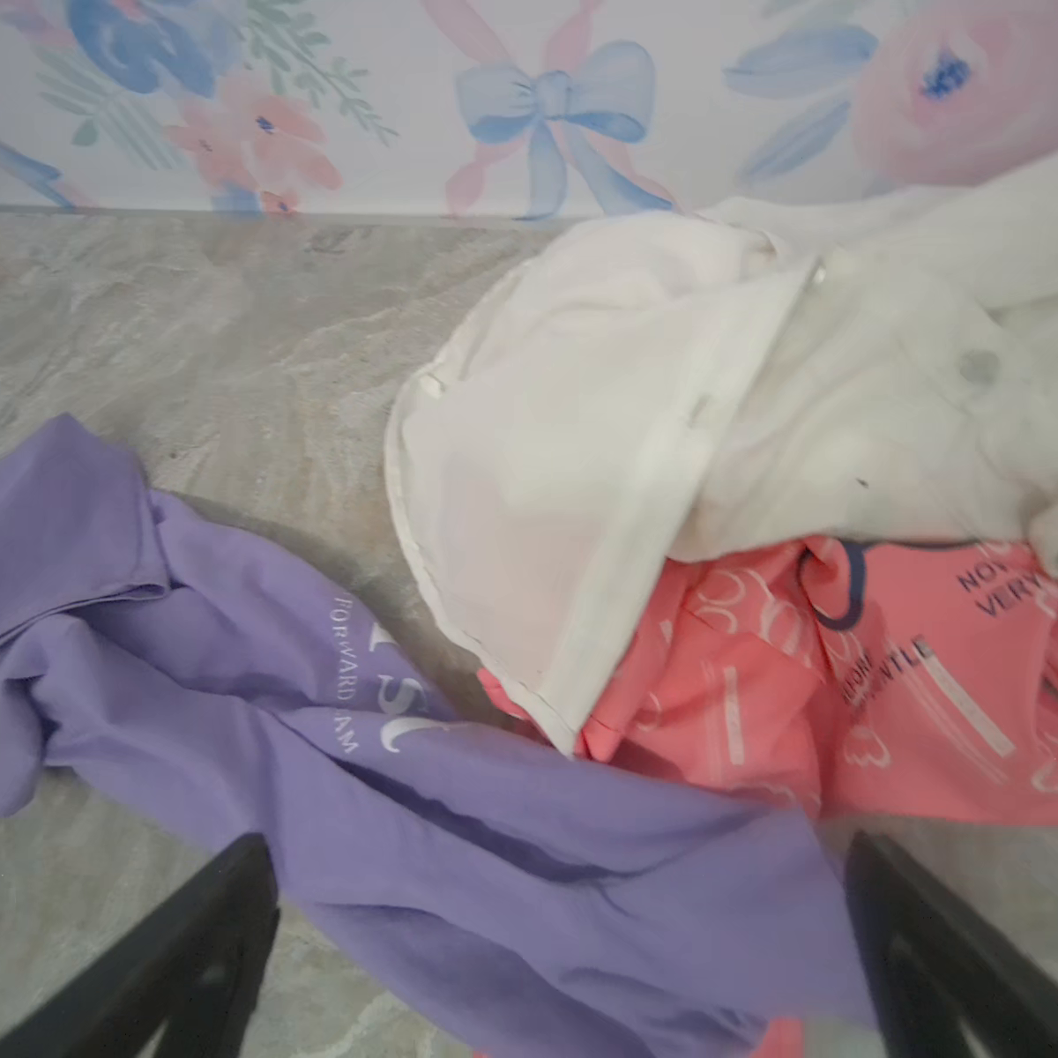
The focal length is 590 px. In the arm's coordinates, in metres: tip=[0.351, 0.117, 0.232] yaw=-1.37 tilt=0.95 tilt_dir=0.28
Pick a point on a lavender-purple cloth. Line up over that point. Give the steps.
Lavender-purple cloth: pixel (581, 909)
Spot straight below the gripper: (607, 861)
Gap right in the picture ~ -0.012 m
Gap up in the picture ~ -0.016 m
Picture right, in the arm's axes = (cos(yaw), sin(yaw)) = (cos(-1.37), sin(-1.37)) = (0.199, -0.980)
Picture up, in the arm's axes = (-sin(yaw), cos(yaw)) = (0.980, 0.199)
Move = gap right * picture right + gap up * picture up = -0.012 * (0.199, -0.980) + (-0.016) * (0.980, 0.199) = (-0.018, 0.009) m
Goal = tip + move = (0.351, 0.117) + (-0.018, 0.009) = (0.333, 0.126) m
Length of the move = sqrt((-0.018)**2 + 0.009**2) = 0.02012 m
Lined up already (within 0.02 m)? 0.02012 >= 0.02, so no
